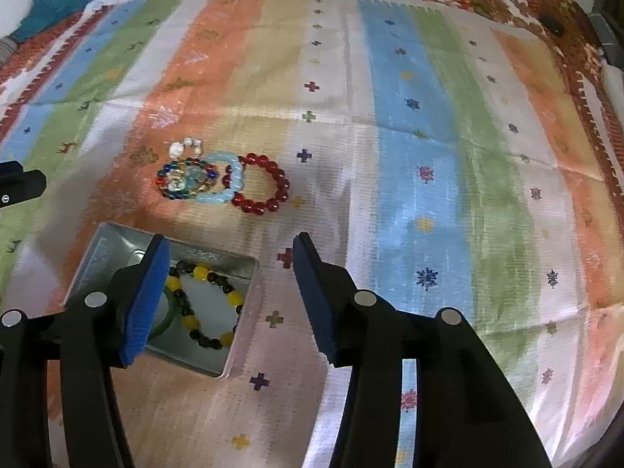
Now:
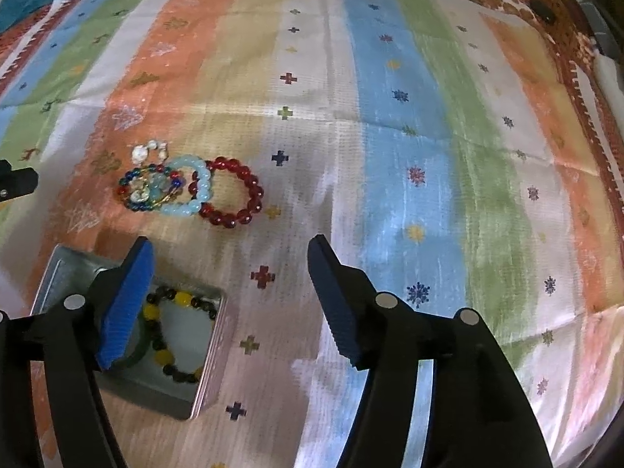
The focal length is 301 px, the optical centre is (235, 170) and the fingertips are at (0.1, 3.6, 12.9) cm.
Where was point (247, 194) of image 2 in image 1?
[275, 186]
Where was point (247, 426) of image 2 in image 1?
[269, 396]
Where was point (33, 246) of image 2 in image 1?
[71, 230]
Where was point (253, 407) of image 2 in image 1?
[275, 377]
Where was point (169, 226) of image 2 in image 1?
[203, 213]
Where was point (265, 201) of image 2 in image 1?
[290, 192]
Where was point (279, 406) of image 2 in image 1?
[299, 377]
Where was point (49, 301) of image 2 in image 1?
[87, 277]
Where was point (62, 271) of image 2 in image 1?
[104, 248]
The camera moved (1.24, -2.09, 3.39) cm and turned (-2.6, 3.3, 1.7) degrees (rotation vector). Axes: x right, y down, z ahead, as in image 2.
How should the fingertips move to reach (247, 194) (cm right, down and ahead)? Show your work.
Same point in image 1: (275, 186)
Lens distortion: small
With the camera's turn undone = (275, 186) rotated by (2.6, -3.3, -1.7) degrees = (258, 171)
Shift in y = 171 - 194 = -23 px
Pixels from centre = 171 - 170 = 1 px
Depth = (focal length × move down - pixels from centre × move ahead) / shift = (301 × (-2.09) - 1 × 3.39) / (-23) = (-629.09 - 3.39) / (-23) = -632.48 / (-23) = 27.5 cm
Right of the camera = (x - centre x) × depth / focal length = (247 - 235) × 27.5 / 301 = 1.1 cm
Down from the camera = (y - centre y) × depth / focal length = (194 - 170) × 27.5 / 301 = 2.2 cm
Offset = (right, down, depth) - fingertips = (1.1, 2.2, 27.5) - (0.1, 3.6, 12.9) = (1.0, -1.4, 14.6) cm
Between the fingers? no
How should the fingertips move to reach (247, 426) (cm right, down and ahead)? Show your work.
Same point in image 1: (269, 396)
Lens distortion: too large to triangulate
Depth by eye ≈ 16.4 cm
Right of the camera ≈ 0.9 cm
Down from the camera ≈ 19.2 cm
Offset = (right, down, depth) - fingertips = (0.9, 19.2, 16.4) - (0.1, 3.6, 12.9) = (0.8, 15.6, 3.5) cm
Between the fingers? no
